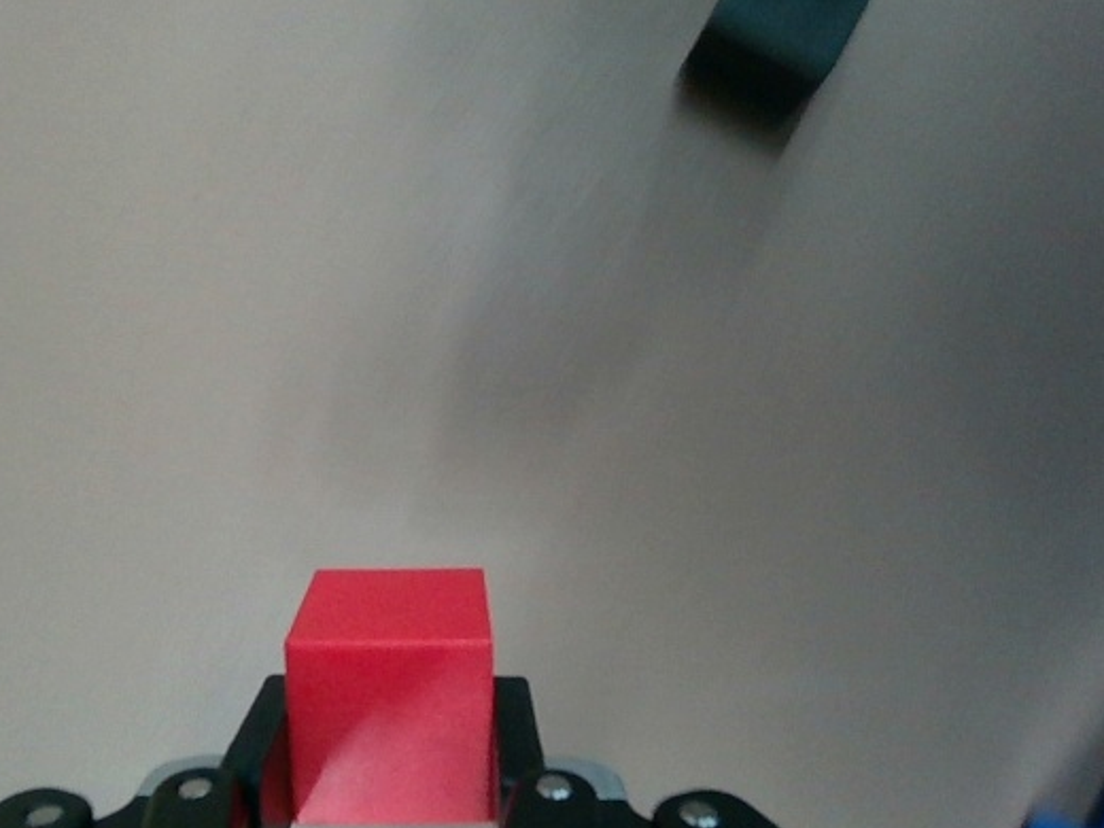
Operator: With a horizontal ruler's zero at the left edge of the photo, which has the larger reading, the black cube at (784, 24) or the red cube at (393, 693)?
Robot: The black cube
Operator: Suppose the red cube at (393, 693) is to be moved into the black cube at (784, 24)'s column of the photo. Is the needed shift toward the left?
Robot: No
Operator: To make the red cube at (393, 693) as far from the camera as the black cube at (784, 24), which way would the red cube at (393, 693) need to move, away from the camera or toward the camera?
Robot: Away from the camera
